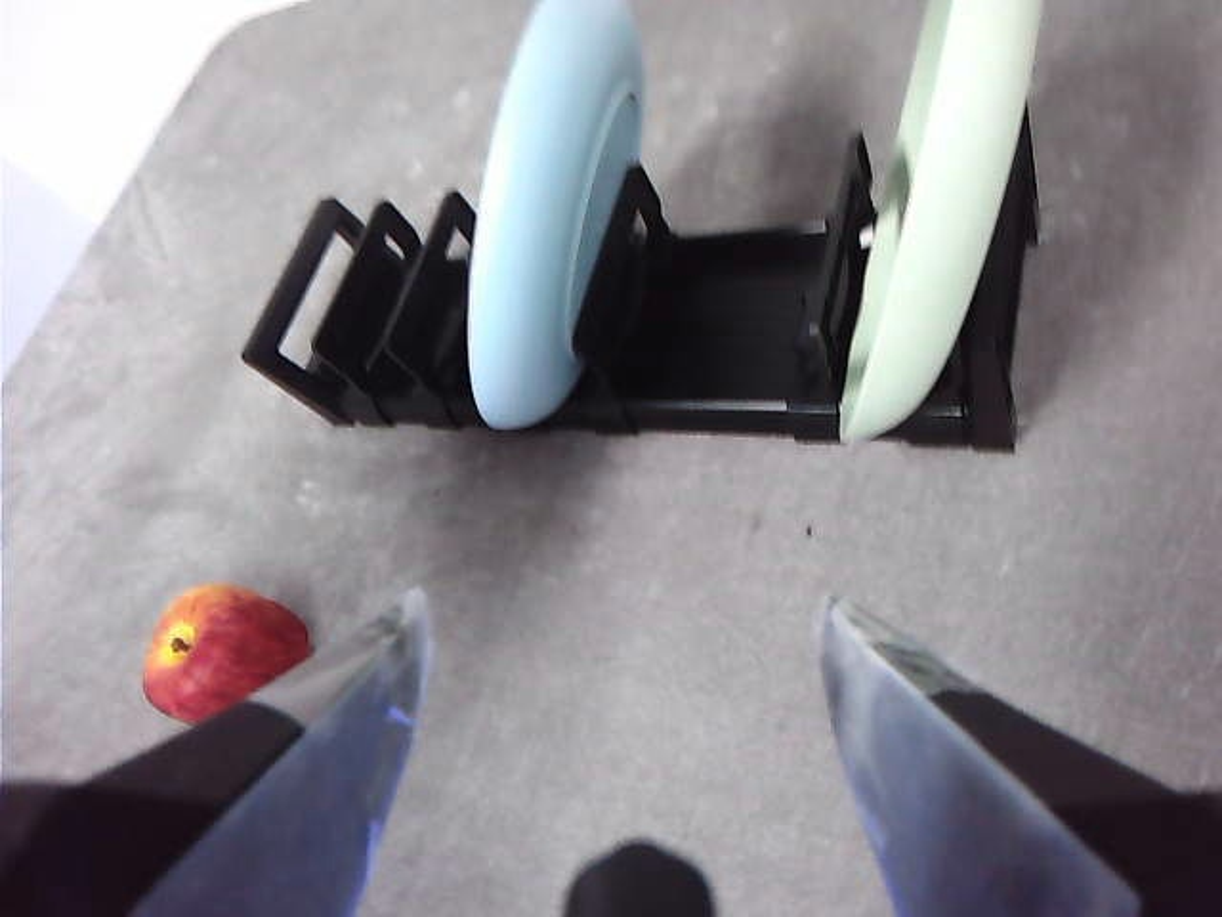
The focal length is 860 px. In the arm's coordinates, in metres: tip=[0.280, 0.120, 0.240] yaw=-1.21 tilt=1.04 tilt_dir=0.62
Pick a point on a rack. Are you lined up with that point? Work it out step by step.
Rack: pixel (707, 325)
Spot straight below the gripper: (875, 871)
Error right in the image: about -0.041 m
Error up in the image: about 0.256 m
Image right, in the arm's axes = (cos(yaw), sin(yaw)) = (cos(-1.21), sin(-1.21)) = (0.353, -0.936)
Image up, in the arm's axes = (-sin(yaw), cos(yaw)) = (0.936, 0.353)
Move = error right * image right + error up * image up = -0.041 * (0.353, -0.936) + 0.256 * (0.936, 0.353) = (0.225, 0.129) m
New position = tip + move = (0.280, 0.120) + (0.225, 0.129) = (0.505, 0.249) m
Distance to move = sqrt(0.225^2 + 0.129^2) = 0.259 m
Lined up (within 0.02 m)? 0.259 >= 0.02, so no
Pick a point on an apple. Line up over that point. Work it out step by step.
Apple: pixel (222, 648)
Spot straight below the gripper: (875, 871)
Error right in the image: about -0.280 m
Error up in the image: about 0.104 m
Image right, in the arm's axes = (cos(yaw), sin(yaw)) = (cos(-1.21), sin(-1.21)) = (0.353, -0.936)
Image up, in the arm's axes = (-sin(yaw), cos(yaw)) = (0.936, 0.353)
Move = error right * image right + error up * image up = -0.280 * (0.353, -0.936) + 0.104 * (0.936, 0.353) = (-0.001, 0.299) m
New position = tip + move = (0.280, 0.120) + (-0.001, 0.299) = (0.279, 0.419) m
Distance to move = sqrt((-0.001)^2 + 0.299^2) = 0.299 m
Already lined up (within 0.02 m)? 0.299 >= 0.02, so no
